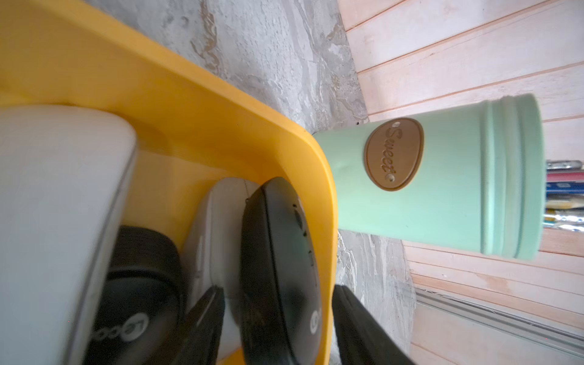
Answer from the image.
fingers -> the green pencil cup near [439, 176]: lateral, vertical, depth in centimetres?
Answer:
10.6 centimeters to the right / 2.8 centimeters up / 6.2 centimeters forward
